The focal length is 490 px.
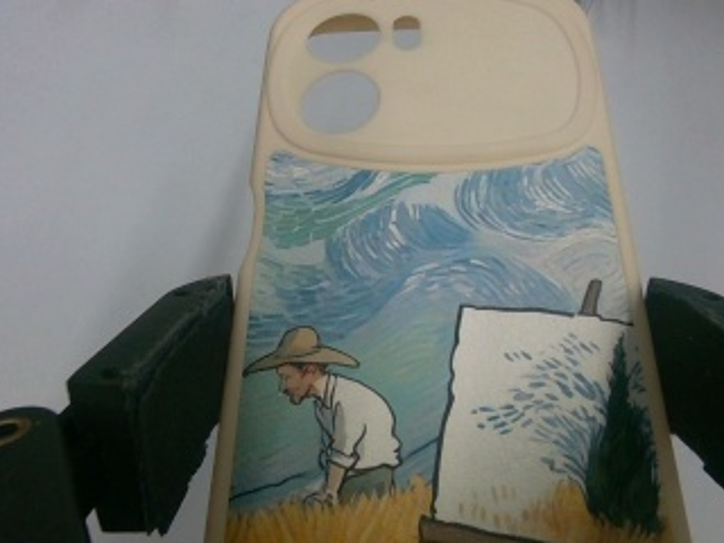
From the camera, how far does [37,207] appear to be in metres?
0.238

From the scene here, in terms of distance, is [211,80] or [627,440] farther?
[211,80]

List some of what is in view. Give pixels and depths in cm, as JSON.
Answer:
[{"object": "phone case", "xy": [435, 281], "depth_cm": 8.5}]

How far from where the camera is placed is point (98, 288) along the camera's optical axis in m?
0.221

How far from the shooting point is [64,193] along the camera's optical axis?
241 millimetres

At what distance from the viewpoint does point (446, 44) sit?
108 millimetres

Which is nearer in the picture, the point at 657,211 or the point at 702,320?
the point at 702,320

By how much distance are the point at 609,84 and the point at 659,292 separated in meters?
0.231

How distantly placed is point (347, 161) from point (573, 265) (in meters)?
0.047

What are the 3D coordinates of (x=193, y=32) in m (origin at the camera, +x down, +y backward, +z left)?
(-0.135, -0.283, 0.095)

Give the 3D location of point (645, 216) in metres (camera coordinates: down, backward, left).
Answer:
(-0.027, -0.231, -0.139)

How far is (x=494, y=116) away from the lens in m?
0.098

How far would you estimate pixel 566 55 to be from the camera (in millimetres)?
103

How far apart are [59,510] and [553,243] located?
8.0 centimetres

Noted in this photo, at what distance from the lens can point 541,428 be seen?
75mm

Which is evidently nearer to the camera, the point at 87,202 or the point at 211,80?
the point at 87,202

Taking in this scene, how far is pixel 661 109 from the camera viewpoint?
0.257 m

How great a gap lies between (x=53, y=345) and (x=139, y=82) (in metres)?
0.143
